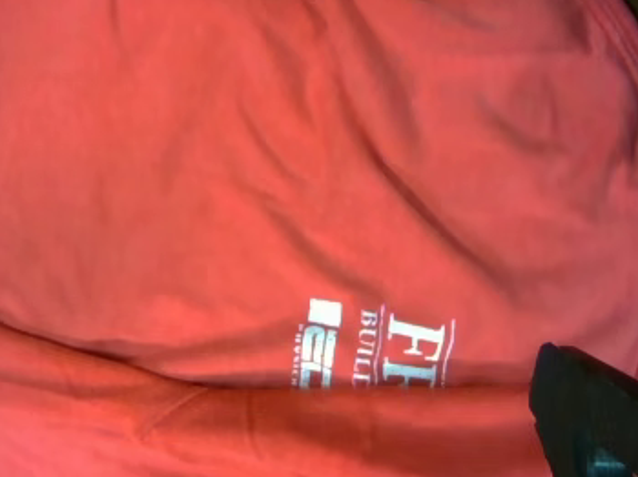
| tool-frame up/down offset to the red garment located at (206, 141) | 1.5in down |
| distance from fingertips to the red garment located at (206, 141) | 7.5in |
